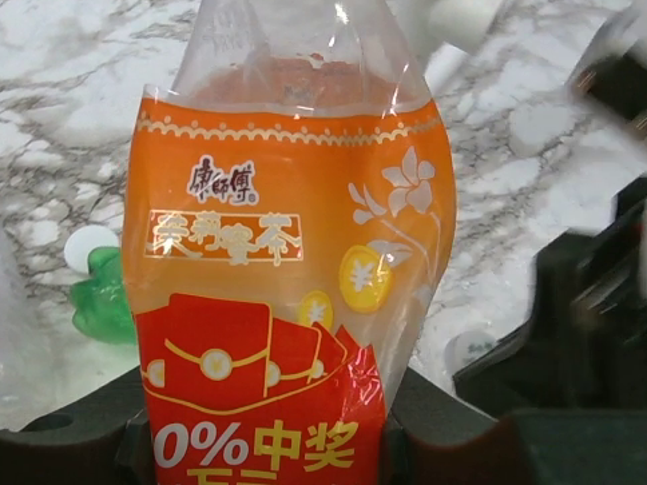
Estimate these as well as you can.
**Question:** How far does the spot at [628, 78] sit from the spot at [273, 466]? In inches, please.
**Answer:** 5.0 in

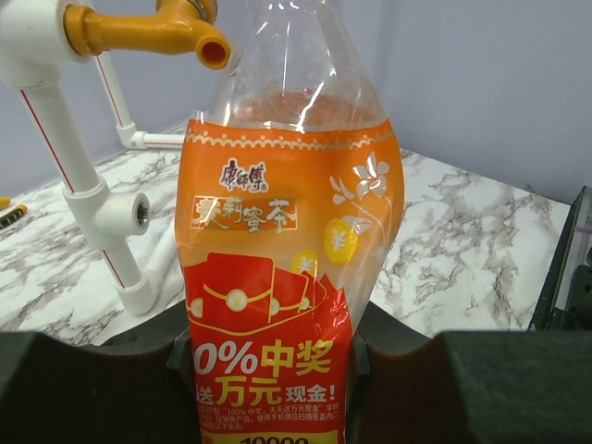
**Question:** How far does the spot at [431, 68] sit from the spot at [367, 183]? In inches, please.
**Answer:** 26.0 in

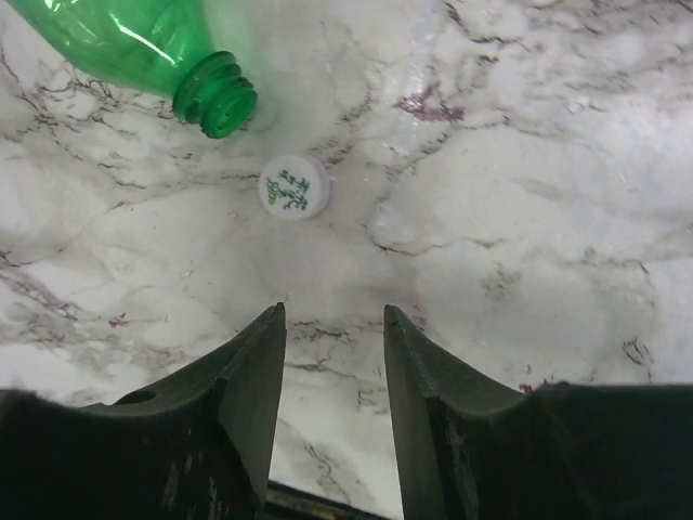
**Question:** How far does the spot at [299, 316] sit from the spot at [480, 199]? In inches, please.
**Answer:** 4.0 in

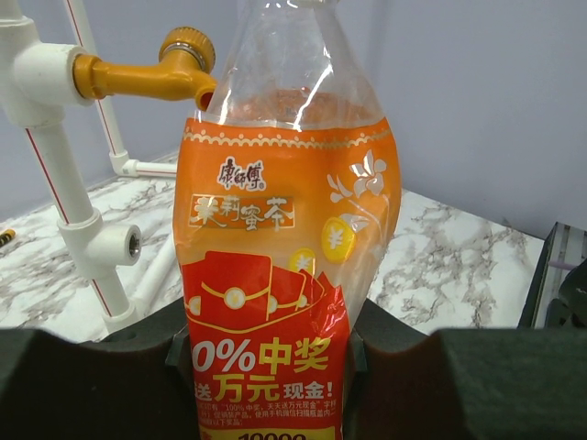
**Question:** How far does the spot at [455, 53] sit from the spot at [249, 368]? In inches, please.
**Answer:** 26.2 in

